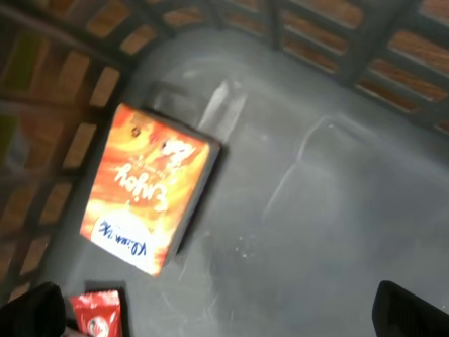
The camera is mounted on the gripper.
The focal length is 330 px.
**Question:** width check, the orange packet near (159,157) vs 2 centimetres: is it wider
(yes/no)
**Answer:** yes

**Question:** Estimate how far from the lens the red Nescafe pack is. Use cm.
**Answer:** 20.3 centimetres

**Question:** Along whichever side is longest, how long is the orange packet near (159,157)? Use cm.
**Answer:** 7.6 centimetres

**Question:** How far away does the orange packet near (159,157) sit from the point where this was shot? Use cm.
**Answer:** 16.0 centimetres

